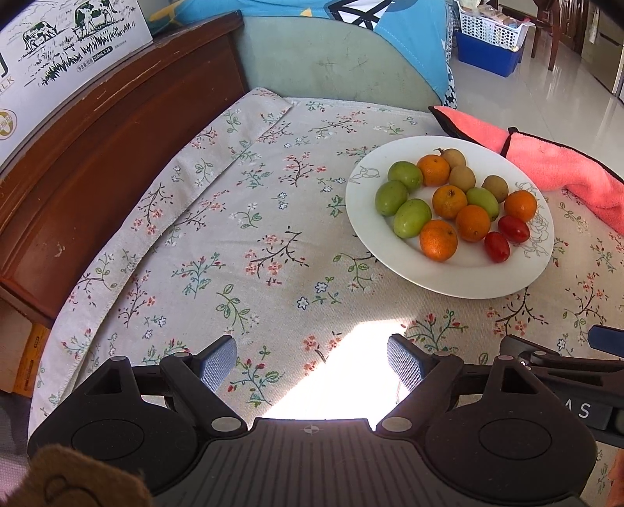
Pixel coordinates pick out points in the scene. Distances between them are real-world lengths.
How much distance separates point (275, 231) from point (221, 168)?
0.453 feet

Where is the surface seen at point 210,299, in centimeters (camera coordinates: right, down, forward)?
(-8.6, 2.5, 23.4)

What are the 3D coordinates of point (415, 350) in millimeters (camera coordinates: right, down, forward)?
(44, 34, 114)

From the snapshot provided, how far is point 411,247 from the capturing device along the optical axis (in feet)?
0.739

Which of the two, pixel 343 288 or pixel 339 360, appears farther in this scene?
pixel 343 288

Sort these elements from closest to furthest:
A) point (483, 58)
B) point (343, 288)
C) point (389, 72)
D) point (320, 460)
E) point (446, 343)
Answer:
point (320, 460)
point (446, 343)
point (343, 288)
point (389, 72)
point (483, 58)

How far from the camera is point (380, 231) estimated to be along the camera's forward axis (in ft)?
0.766

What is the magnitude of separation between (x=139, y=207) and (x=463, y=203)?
313mm

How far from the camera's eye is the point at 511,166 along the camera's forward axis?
9.80 inches

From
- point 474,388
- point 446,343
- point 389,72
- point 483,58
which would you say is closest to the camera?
point 474,388

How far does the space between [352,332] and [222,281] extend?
118 mm

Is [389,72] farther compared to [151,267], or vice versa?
[389,72]

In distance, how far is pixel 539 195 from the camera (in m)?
0.222

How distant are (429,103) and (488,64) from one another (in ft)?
4.789

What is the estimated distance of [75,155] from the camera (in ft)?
0.622

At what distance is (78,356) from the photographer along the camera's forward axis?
0.208m

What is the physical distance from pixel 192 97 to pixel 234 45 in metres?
0.147

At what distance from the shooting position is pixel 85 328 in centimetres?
21.6

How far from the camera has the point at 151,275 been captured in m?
0.265

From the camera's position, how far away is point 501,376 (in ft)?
0.243

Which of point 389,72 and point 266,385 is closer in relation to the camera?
point 266,385

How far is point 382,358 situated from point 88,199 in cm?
30.3

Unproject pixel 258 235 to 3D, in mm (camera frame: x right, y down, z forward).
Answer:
(-49, -31, 262)
